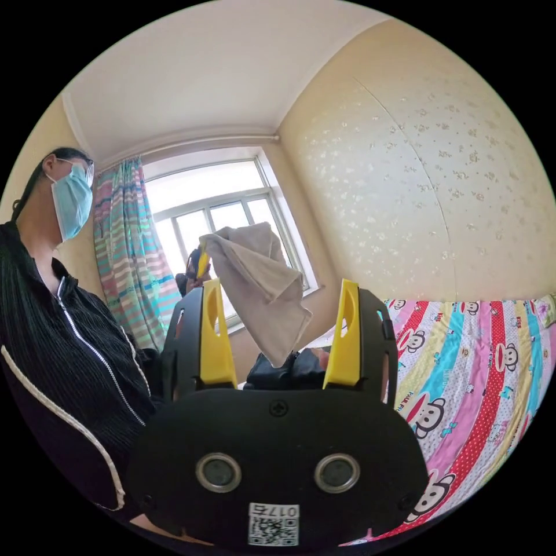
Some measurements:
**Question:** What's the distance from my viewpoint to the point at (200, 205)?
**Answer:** It's roughly 137.8 centimeters from the lens.

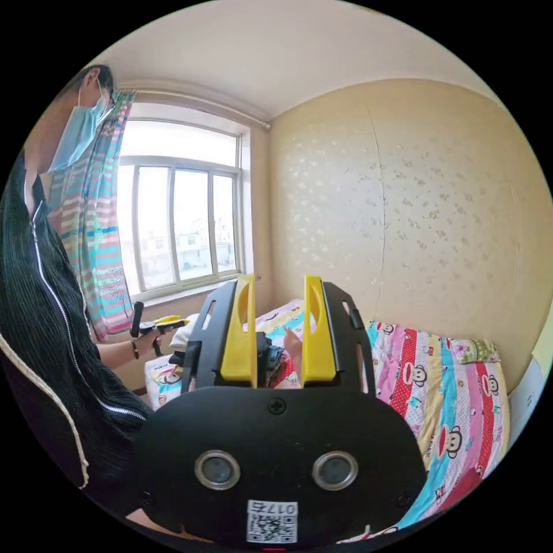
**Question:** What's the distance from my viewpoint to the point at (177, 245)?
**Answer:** It's roughly 129.4 centimeters from the lens.

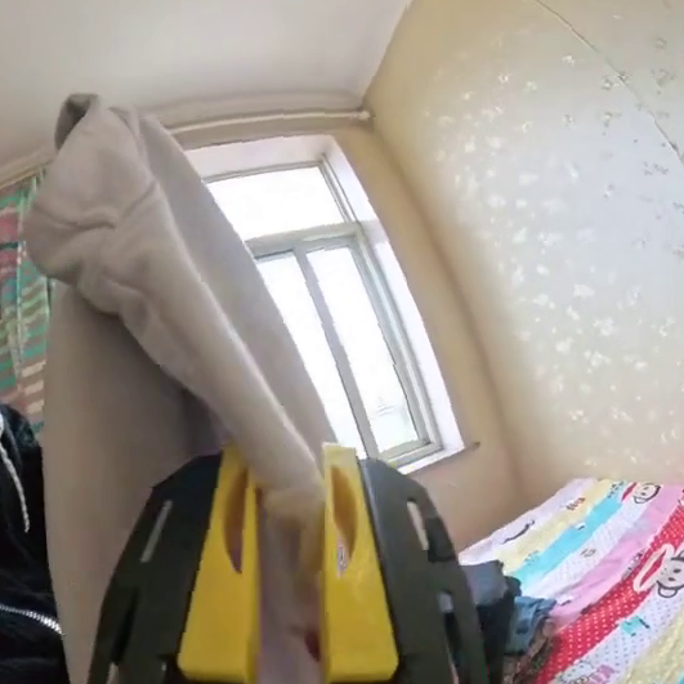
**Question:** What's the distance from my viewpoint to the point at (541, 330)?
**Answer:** It's roughly 140.0 centimeters from the lens.

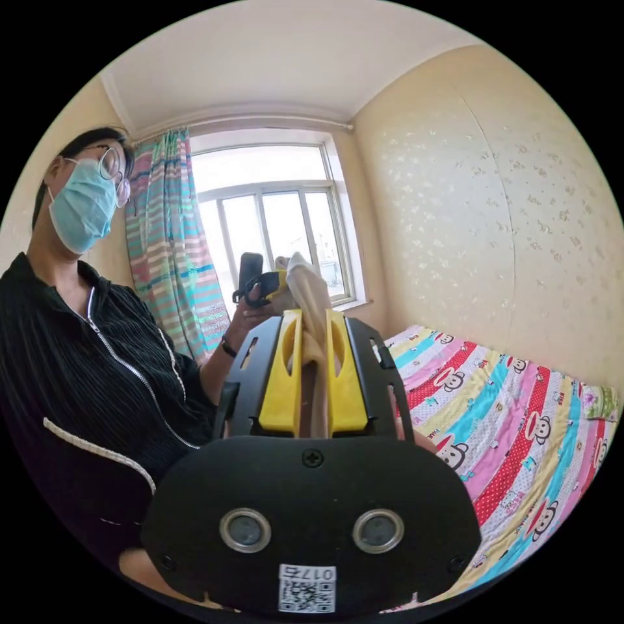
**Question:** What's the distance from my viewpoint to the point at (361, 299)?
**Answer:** It's roughly 176.0 centimeters from the lens.

